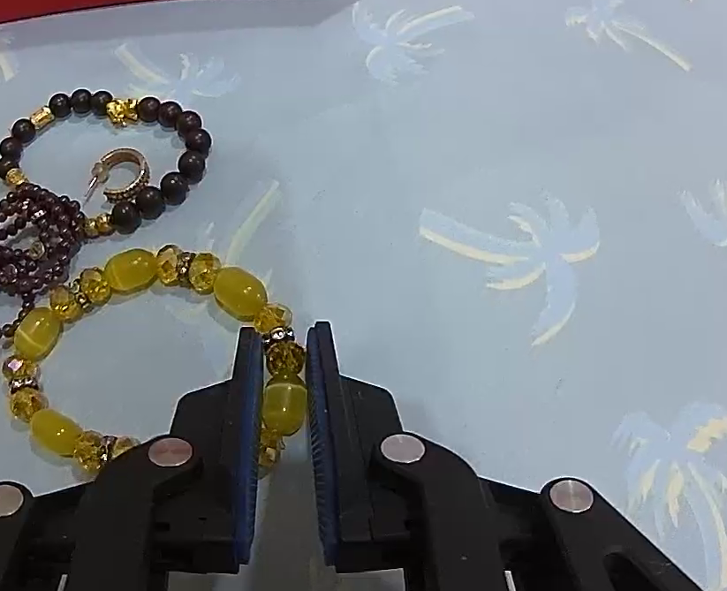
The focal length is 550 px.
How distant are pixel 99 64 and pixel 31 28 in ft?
0.170

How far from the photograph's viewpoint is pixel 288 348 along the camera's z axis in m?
0.127

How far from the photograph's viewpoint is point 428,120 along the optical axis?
159mm

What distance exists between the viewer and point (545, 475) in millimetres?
118

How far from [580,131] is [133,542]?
16.2cm

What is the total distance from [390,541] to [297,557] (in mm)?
49

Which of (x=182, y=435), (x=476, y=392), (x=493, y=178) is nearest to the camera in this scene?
(x=182, y=435)

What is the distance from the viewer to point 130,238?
0.463 feet

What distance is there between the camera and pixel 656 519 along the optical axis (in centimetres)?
11.3

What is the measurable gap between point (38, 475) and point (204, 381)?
0.050 metres

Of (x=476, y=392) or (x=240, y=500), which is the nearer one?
(x=240, y=500)

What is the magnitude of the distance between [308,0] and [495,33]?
0.233ft

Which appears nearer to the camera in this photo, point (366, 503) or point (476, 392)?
point (366, 503)

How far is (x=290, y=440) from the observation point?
0.121 m

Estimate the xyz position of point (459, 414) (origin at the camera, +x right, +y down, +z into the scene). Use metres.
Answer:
(0.023, 0.028, 0.124)

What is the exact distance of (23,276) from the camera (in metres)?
0.130

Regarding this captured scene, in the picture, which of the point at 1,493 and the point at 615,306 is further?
the point at 615,306

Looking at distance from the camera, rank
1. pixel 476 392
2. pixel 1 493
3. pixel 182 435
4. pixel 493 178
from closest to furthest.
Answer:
pixel 1 493, pixel 182 435, pixel 476 392, pixel 493 178

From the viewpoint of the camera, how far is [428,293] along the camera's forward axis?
0.447ft

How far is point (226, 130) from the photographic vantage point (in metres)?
0.156

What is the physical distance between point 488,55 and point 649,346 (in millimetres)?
109

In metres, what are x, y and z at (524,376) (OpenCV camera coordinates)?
(0.039, 0.020, 0.128)

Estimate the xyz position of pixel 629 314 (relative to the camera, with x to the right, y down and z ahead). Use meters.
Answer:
(0.071, 0.007, 0.135)
